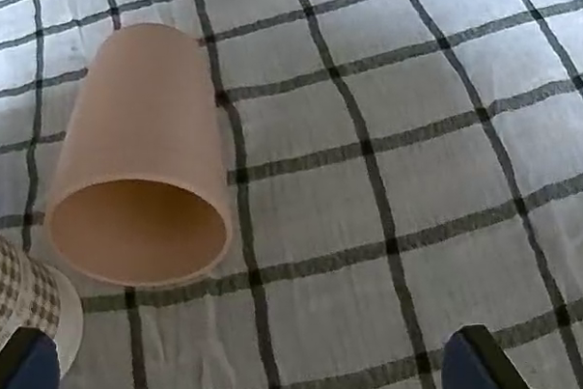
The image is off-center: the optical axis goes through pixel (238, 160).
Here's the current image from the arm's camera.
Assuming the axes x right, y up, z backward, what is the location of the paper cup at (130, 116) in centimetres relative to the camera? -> (-4.5, 2.3, -22.6)
